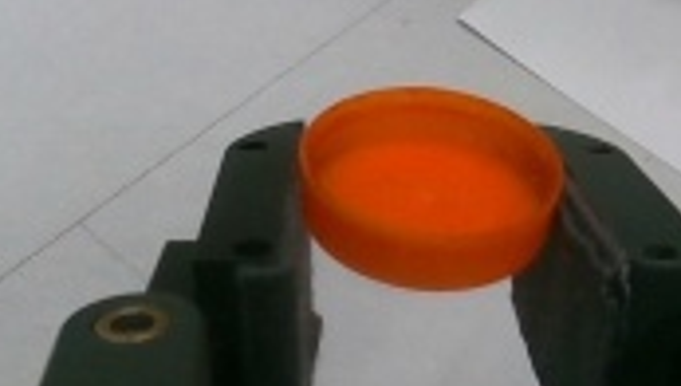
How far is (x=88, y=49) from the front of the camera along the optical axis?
20.6 cm

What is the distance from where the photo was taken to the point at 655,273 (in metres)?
0.07

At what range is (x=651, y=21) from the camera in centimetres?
22.3

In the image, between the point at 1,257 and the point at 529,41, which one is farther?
the point at 529,41

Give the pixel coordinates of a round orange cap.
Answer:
[431,191]

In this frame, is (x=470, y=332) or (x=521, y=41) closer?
(x=470, y=332)

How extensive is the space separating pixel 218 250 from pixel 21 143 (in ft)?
0.41

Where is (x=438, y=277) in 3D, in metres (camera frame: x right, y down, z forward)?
(0.010, 0.009, 0.086)

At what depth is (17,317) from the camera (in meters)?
0.16

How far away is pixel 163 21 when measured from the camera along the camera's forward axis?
0.21m

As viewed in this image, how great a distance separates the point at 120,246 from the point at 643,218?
0.12 meters

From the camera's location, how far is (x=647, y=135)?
19.8cm

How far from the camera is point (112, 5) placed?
0.21m

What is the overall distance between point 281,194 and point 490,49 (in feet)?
0.46

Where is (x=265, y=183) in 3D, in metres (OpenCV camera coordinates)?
(-0.007, -0.001, 0.087)

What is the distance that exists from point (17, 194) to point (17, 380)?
0.04m

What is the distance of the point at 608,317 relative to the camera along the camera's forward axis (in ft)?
0.25
